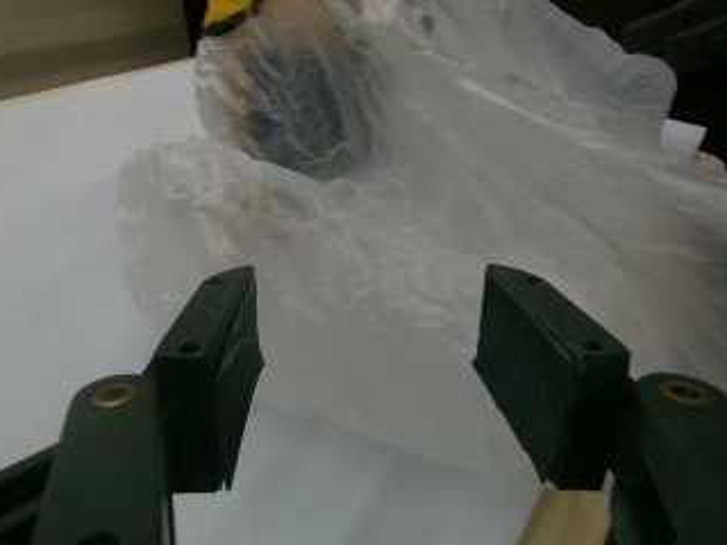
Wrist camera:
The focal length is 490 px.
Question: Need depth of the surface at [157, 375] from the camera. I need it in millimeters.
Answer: Around 72 millimeters

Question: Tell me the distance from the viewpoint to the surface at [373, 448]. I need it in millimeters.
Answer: Around 194 millimeters

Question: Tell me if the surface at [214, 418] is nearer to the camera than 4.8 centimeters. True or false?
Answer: False

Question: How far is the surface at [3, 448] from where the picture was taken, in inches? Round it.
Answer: Around 7 inches

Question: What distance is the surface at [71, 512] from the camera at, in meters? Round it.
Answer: Around 0.05 meters

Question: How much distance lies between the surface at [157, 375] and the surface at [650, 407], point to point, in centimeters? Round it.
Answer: Around 7 centimeters

